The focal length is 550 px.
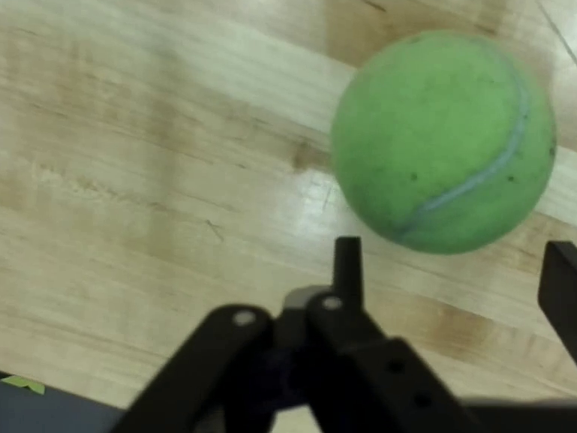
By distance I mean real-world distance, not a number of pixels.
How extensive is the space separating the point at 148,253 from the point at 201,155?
5.3cm

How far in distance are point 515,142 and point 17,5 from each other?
17.1 centimetres

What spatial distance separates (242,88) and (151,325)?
12.0 cm

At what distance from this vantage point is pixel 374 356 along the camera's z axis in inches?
3.73

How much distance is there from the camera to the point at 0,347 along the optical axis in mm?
278

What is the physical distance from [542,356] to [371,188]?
14.1 cm

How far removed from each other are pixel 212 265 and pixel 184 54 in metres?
0.087

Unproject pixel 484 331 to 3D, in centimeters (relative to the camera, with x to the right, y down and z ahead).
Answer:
(8.4, 4.9, 22.8)

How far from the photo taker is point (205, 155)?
8.40 inches

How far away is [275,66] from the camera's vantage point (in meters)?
0.192

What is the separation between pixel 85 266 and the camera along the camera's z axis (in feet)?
0.813

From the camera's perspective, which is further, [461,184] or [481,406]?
[461,184]

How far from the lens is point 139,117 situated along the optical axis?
0.211 meters

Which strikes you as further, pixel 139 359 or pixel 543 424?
pixel 139 359

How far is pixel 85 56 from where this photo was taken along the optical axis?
0.204 meters

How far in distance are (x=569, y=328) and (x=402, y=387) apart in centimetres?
7.8

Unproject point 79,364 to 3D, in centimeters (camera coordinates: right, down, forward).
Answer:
(-9.8, 7.0, 27.5)

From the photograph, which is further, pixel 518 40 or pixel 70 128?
pixel 70 128

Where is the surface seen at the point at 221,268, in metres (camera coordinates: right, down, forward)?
(-0.027, 0.022, 0.237)

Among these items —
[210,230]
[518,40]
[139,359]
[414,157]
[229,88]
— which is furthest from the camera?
[139,359]

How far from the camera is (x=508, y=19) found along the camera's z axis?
170 mm

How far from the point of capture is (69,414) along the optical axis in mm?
1680

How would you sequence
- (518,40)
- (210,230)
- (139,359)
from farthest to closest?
1. (139,359)
2. (210,230)
3. (518,40)
